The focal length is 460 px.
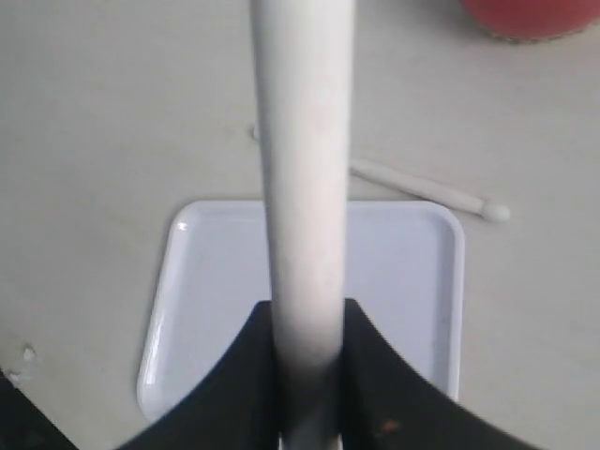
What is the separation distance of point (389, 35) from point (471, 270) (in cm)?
21.9

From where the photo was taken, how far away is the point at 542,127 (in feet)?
1.11

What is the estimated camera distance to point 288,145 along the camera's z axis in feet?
0.23

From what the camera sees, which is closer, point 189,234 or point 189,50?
point 189,234

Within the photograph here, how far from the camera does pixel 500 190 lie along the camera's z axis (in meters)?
0.34

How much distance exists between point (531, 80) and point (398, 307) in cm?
19.7

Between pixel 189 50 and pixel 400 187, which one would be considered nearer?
pixel 400 187

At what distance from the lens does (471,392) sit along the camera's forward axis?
1.006 feet

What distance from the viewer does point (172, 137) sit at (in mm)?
478

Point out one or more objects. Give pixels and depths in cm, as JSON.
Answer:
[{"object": "tray", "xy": [216, 272], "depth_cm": 41.0}]

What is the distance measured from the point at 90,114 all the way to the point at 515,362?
0.49 m

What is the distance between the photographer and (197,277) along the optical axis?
0.42 m

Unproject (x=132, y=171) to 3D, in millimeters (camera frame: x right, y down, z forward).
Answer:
(-174, -36, 487)

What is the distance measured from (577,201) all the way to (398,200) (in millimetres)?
119

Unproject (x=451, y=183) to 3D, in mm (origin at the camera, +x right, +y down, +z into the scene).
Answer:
(116, -17, 351)

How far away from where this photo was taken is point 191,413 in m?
0.07

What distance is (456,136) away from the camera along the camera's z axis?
1.182 ft

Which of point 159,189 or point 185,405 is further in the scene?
point 159,189
